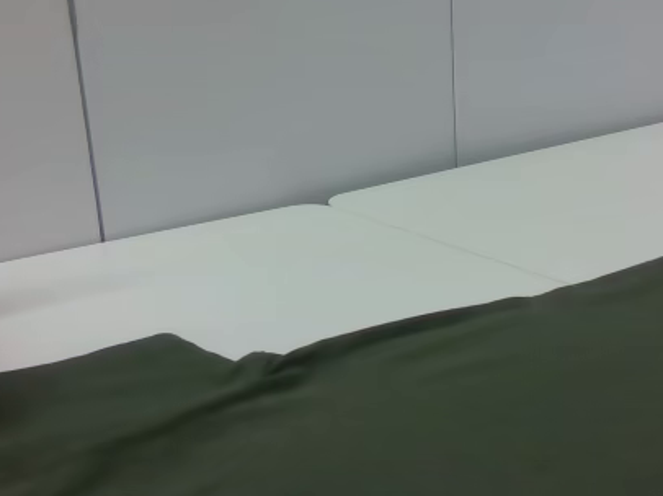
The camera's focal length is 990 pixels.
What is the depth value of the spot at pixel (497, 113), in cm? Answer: 103.9
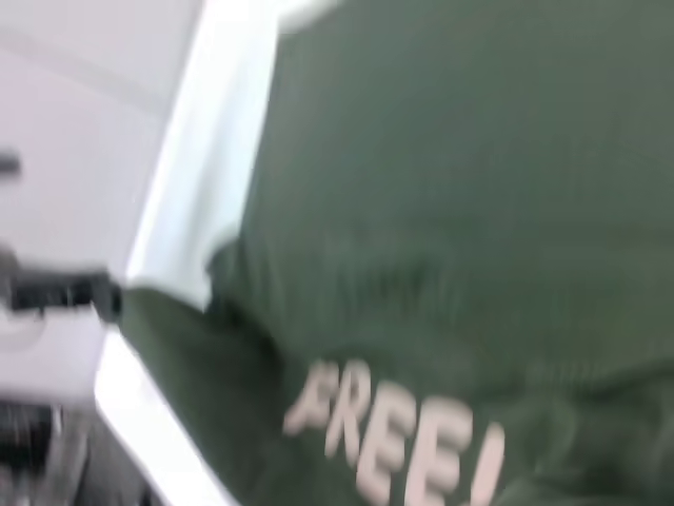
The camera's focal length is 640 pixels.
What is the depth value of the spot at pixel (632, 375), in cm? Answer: 25.6
